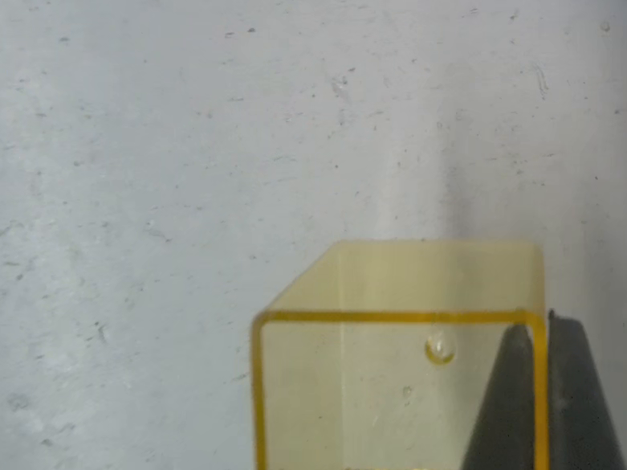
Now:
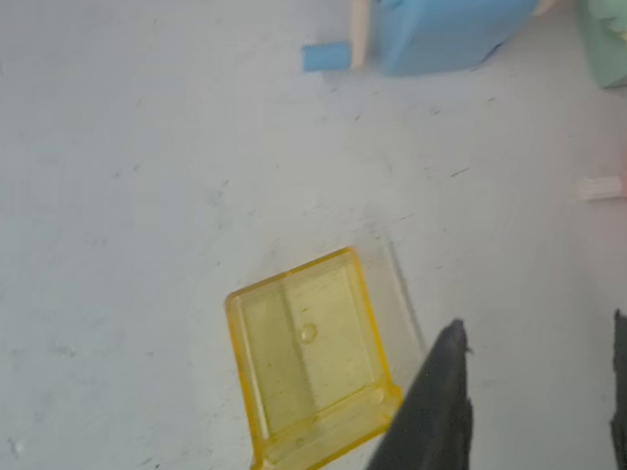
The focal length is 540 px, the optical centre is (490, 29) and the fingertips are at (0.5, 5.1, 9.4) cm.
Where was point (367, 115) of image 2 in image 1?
[525, 16]
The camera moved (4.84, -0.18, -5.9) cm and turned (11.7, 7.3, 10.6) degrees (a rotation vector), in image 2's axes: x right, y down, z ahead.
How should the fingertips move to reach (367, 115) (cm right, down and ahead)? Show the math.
In image 1: (525, 16)
Lens distortion: small
Without the rotation = (525, 16) rotated by (-11.7, -7.3, -10.6) degrees = (464, 127)
Parallax in x = 464 - 367 = 97 px
Pixels from centre = 464 - 490 = -26 px
Depth = (focal length * move right - pixels from centre * move ahead) / parallax = (540 * 4.84 - (-26) * (-5.9)) / 97 = (2613.6 - 153.4) / 97 = 2460.2 / 97 = 25.4 cm
Right of the camera ~ -5.8 cm
Down from the camera ~ 3.8 cm
Offset = (right, down, depth) - fingertips = (-5.8, 3.8, 25.4) - (0.5, 5.1, 9.4) = (-6.3, -1.3, 16.0) cm
Between the fingers? no
